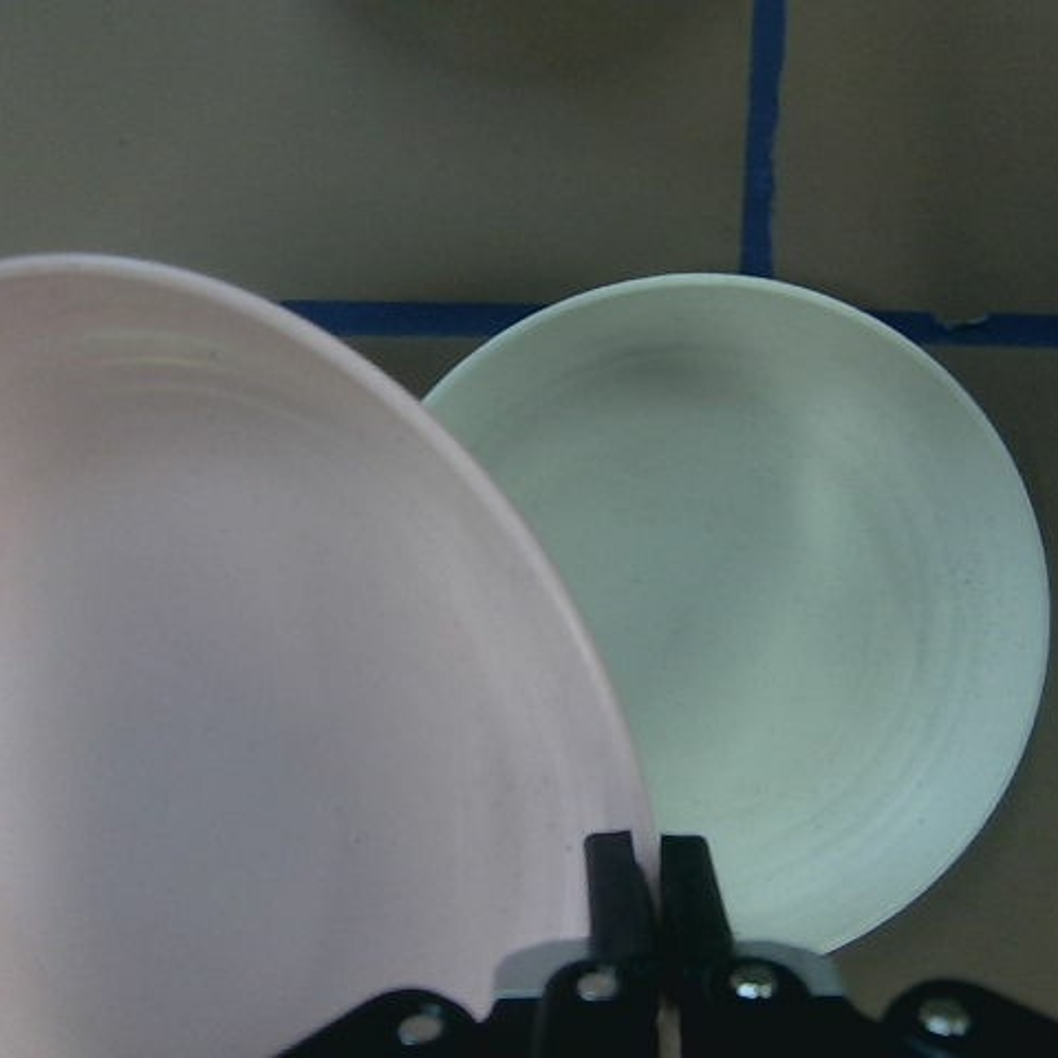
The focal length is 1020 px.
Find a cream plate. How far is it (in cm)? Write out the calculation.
Position in the image: (783, 519)
Edges: (635, 280), (953, 857)
Apparent size = sqrt((953 - 635)^2 + (857 - 280)^2) = 659 px
Physical size ≈ 17.8 cm
Distance from the camera = focal length * physical size / apparent size = 1020 * 17.8 / 659 = 27.6 cm
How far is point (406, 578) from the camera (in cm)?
17.9
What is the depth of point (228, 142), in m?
0.293
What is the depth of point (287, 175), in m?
0.295
